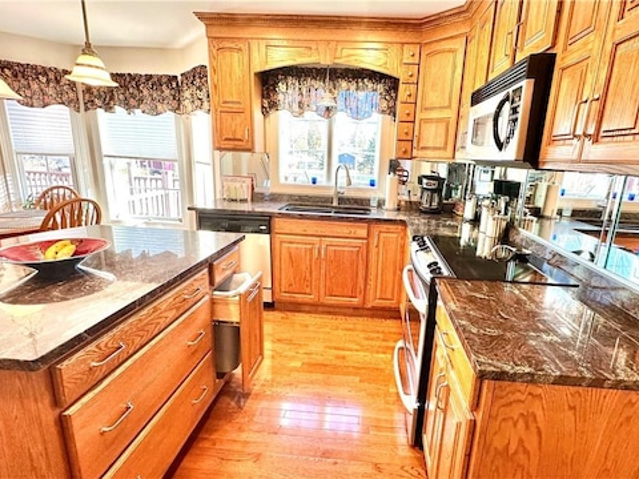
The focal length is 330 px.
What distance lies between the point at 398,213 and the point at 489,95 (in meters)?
1.34

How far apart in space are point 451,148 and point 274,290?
1938mm

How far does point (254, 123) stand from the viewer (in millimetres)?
3053

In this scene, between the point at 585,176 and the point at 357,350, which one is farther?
the point at 357,350

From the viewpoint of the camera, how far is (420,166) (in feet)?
10.4

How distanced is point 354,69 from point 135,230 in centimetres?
228

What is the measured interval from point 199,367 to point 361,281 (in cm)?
156

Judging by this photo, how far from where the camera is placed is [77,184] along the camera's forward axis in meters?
4.18

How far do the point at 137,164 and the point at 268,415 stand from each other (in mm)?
3473

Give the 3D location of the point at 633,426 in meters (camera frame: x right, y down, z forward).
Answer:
(0.78, 0.47, 0.75)

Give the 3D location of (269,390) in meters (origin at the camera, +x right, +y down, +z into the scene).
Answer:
(-0.29, 0.91, 2.05)

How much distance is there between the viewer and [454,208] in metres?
3.04

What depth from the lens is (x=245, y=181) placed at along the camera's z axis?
10.9ft

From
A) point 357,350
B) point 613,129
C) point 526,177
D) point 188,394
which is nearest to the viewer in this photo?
point 613,129

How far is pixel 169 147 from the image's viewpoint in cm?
400

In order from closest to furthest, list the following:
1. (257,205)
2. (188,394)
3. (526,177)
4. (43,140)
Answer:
1. (188,394)
2. (526,177)
3. (257,205)
4. (43,140)

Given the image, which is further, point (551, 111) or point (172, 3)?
point (172, 3)

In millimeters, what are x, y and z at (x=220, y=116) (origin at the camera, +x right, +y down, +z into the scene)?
(-851, -1085, 3056)

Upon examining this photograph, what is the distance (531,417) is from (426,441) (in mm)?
754

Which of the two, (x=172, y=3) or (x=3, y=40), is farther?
(x=3, y=40)

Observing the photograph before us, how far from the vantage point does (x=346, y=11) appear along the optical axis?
260 cm

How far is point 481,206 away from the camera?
242 cm

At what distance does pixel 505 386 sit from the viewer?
2.60 feet
